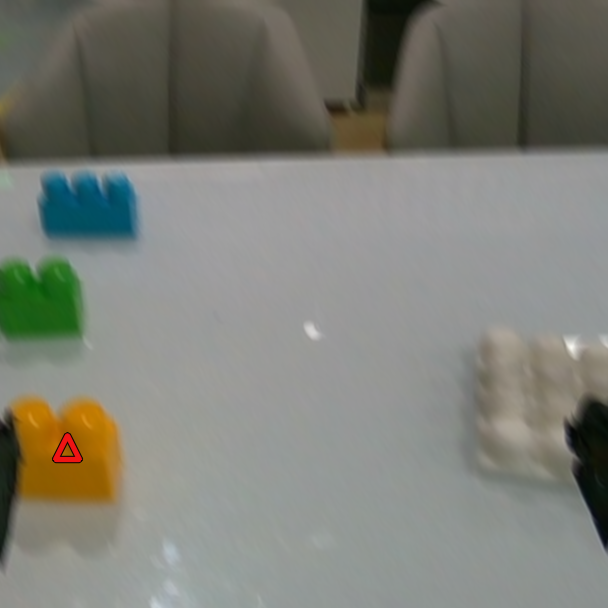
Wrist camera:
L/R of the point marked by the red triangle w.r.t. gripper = left
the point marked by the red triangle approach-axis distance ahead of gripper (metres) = 0.212
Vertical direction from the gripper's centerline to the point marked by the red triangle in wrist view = down
